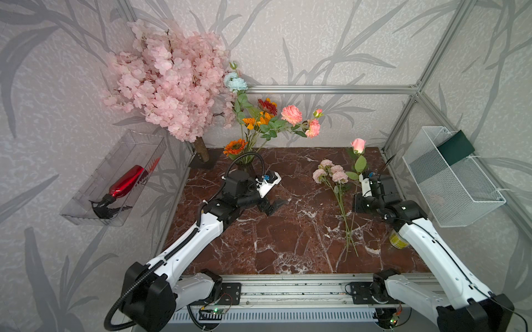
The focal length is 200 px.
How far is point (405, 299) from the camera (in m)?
0.57
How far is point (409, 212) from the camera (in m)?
0.52
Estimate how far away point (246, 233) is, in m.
0.90
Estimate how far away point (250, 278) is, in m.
0.81
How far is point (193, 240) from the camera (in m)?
0.48
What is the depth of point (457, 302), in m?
0.40
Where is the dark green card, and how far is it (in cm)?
(457, 147), 73.3 cm
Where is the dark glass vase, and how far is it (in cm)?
(242, 171), 63.7 cm
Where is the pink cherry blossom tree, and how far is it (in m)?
(189, 96), 0.807 m
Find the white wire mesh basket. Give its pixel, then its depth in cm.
(463, 195), 61.3 cm
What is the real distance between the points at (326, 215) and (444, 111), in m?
0.66
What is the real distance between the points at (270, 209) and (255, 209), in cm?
31.7
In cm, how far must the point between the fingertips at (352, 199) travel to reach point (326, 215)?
19.8
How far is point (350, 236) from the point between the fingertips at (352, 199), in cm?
19.8
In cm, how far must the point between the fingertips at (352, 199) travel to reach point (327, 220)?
19.9
